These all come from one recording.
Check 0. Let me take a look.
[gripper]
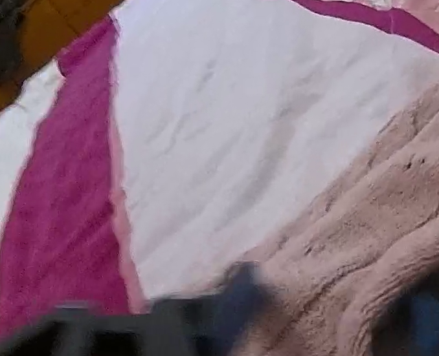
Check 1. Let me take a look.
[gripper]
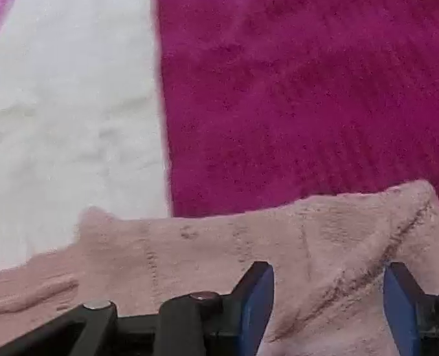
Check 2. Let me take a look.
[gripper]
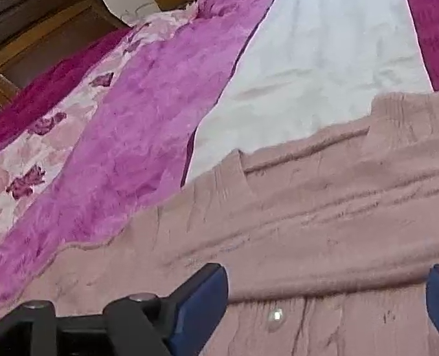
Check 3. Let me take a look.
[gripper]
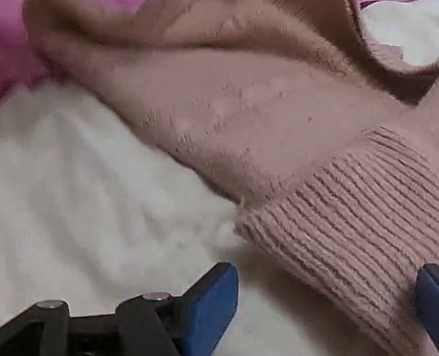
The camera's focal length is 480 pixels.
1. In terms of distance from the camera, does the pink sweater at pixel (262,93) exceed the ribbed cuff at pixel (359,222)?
Yes
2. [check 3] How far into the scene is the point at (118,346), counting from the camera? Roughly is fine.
Roughly 9 cm
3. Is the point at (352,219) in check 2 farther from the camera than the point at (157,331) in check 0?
Yes
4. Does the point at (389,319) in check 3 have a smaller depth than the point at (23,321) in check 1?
Yes
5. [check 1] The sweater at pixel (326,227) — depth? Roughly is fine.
Roughly 19 cm
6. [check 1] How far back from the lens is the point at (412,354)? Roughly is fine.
Roughly 9 cm
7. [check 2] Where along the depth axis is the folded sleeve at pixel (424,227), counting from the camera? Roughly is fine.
Roughly 26 cm
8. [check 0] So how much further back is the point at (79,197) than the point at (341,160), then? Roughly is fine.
Roughly 20 cm
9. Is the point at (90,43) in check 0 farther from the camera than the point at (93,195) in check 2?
Yes
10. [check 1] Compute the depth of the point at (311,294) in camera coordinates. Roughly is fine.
Roughly 18 cm
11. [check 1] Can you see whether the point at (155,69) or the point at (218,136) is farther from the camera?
The point at (155,69)
